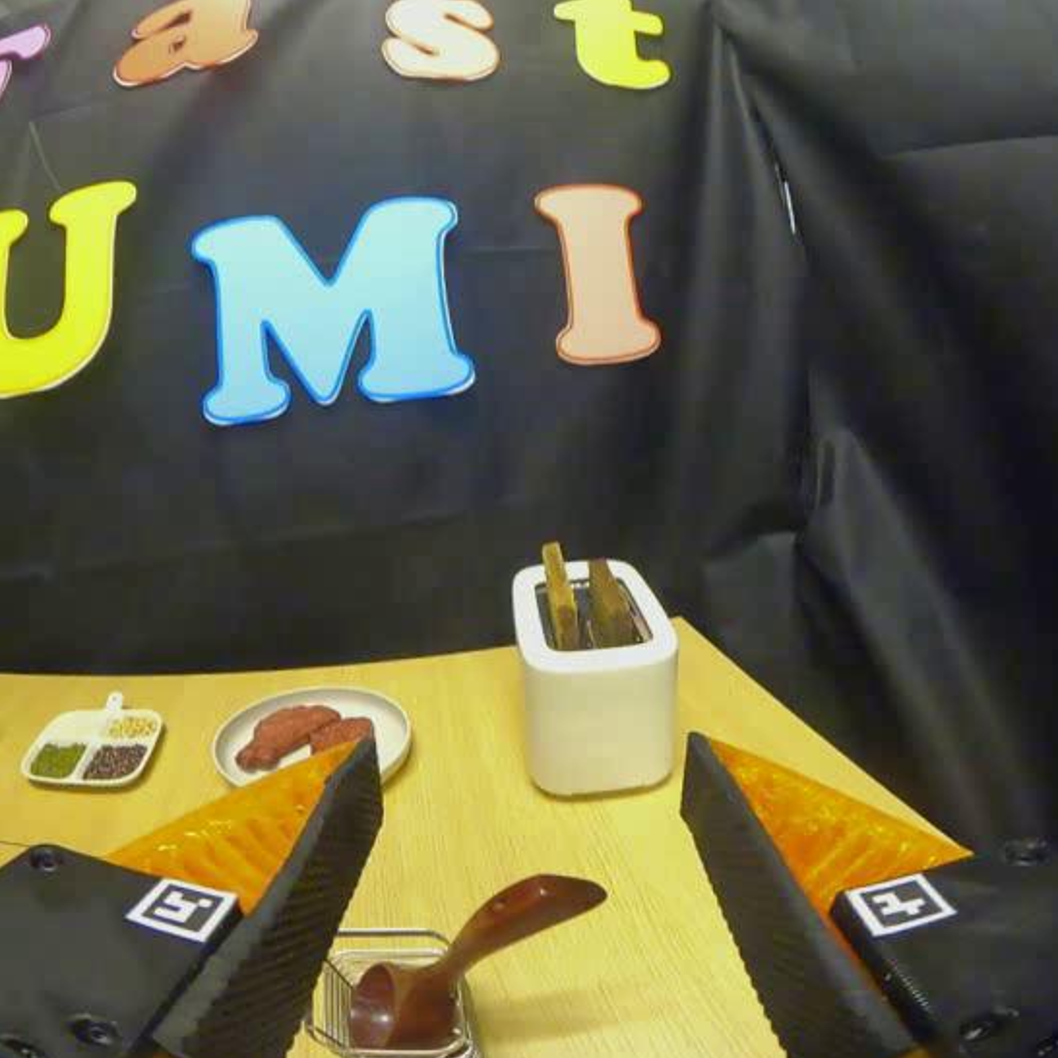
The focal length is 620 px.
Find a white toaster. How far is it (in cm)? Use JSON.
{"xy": [597, 712], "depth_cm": 40.8}
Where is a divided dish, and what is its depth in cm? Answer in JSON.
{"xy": [92, 745], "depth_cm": 47.0}
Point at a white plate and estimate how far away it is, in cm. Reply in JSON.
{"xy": [390, 731], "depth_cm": 53.8}
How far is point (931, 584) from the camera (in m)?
0.77
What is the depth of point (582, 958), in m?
0.26
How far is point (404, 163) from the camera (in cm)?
80.4
